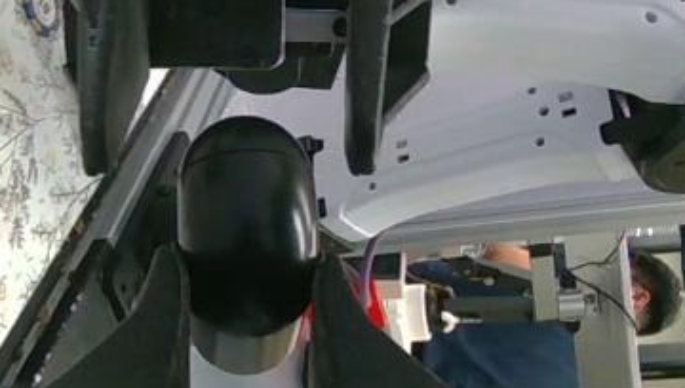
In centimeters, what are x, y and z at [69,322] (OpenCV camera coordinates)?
(-16.3, 7.6, 47.9)

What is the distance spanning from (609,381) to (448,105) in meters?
0.76

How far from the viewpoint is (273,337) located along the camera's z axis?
0.445ft

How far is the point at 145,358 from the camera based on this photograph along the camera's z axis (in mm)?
92

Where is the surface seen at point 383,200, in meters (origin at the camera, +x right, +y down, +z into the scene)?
(0.025, 0.004, 0.531)

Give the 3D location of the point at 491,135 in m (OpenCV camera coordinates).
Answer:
(0.087, -0.035, 0.495)

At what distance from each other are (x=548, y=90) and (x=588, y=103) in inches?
0.97

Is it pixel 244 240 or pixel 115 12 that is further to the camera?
pixel 115 12

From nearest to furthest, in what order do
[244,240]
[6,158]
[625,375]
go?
[244,240] < [6,158] < [625,375]

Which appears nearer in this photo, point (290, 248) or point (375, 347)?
point (375, 347)

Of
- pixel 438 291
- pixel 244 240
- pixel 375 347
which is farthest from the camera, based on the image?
pixel 438 291

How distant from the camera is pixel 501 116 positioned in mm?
494

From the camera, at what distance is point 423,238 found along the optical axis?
33.43 inches

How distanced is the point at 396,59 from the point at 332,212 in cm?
32.3

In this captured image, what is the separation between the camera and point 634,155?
17.88 inches

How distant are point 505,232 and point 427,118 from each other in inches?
13.98

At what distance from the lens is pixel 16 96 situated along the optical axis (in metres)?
0.45

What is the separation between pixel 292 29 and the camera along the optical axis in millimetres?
231

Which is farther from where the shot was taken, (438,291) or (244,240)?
(438,291)

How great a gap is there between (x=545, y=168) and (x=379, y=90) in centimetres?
34.0

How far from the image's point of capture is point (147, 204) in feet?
1.96

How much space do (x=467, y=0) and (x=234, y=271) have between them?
0.26 metres

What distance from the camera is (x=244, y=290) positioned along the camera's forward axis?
130 millimetres
